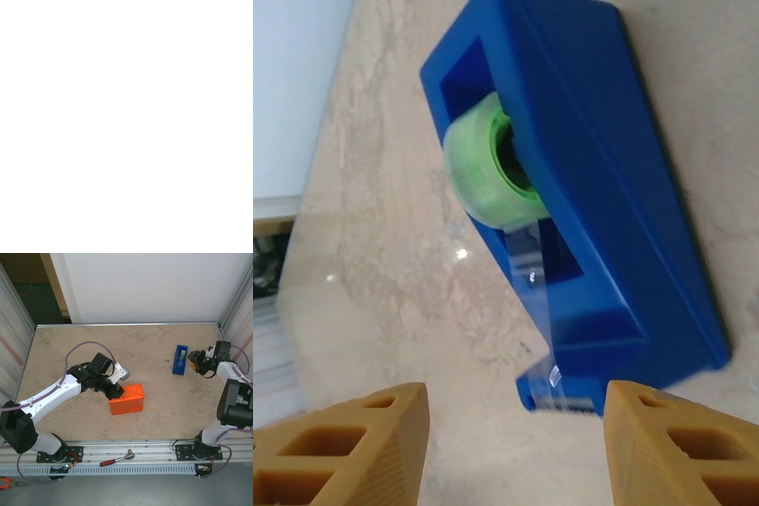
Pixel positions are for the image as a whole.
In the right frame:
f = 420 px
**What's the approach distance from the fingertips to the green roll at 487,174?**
Approximately 5.9 cm.

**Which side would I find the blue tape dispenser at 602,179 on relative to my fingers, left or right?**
Right.

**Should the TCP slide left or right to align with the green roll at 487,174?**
Left.

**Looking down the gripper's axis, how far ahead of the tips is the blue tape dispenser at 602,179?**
Approximately 6.5 cm.

